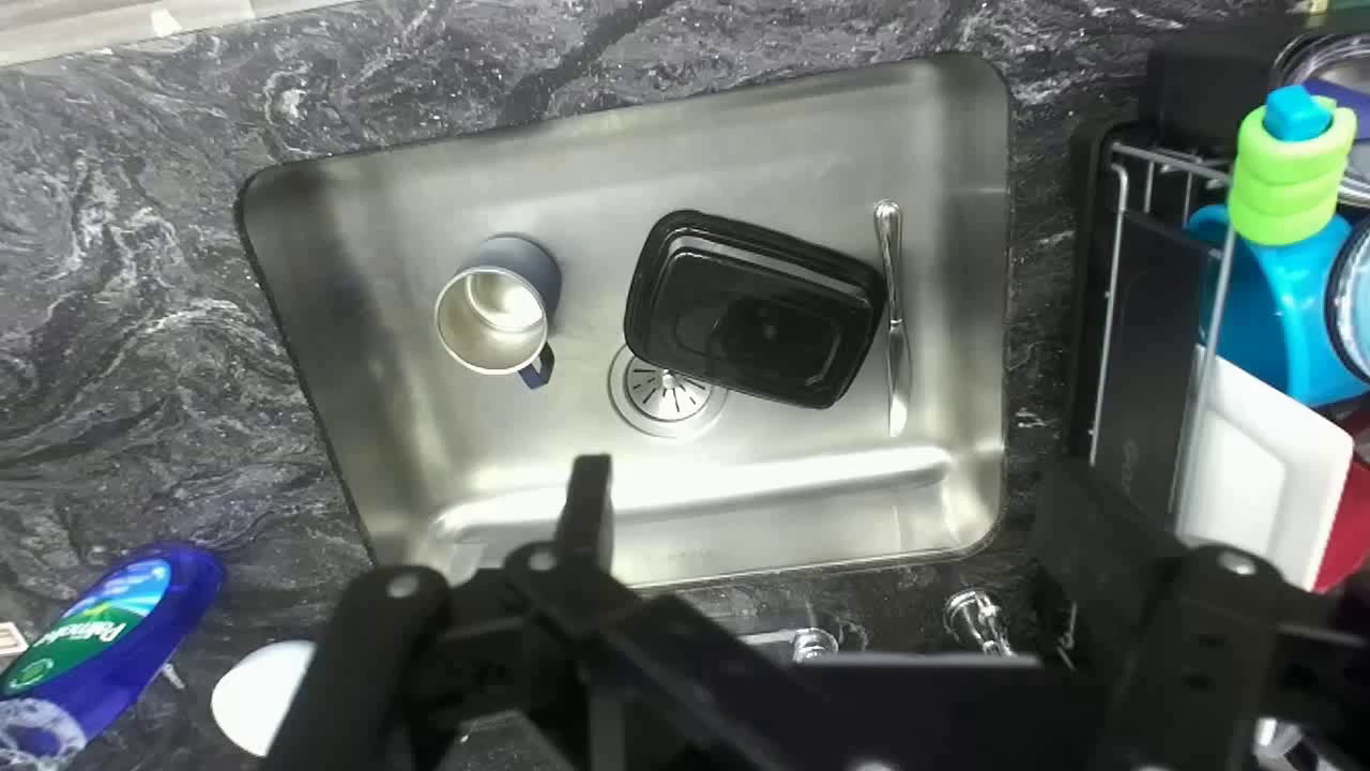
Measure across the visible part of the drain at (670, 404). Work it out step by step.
Physical size ≈ 11.0 cm
Opposite edges: (609, 378), (710, 421)
Size in the image = √((710 − 609)² + (421 − 378)²) = 110 px
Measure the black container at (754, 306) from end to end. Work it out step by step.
Physical size ≈ 21.9 cm
Opposite edges: (635, 274), (869, 346)
Size in the image = √((869 − 635)² + (346 − 274)²) = 245 px
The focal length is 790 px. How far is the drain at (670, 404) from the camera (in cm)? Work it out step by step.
Distance from the camera = focal length × physical size ÷ size in the image = 790 × 11.0 ÷ 110 = 79.0 cm
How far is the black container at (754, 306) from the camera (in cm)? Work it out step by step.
Distance from the camera = focal length × physical size ÷ size in the image = 790 × 21.9 ÷ 245 = 70.6 cm
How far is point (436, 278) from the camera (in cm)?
71.9
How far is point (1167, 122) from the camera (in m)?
0.44
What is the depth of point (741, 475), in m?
0.81
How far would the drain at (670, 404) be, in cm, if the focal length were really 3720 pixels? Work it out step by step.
Distance from the camera = focal length × physical size ÷ size in the image = 3720 × 11.0 ÷ 110 = 372.0 cm
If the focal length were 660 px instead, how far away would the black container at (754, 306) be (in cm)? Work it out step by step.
Distance from the camera = focal length × physical size ÷ size in the image = 660 × 21.9 ÷ 245 = 59.0 cm
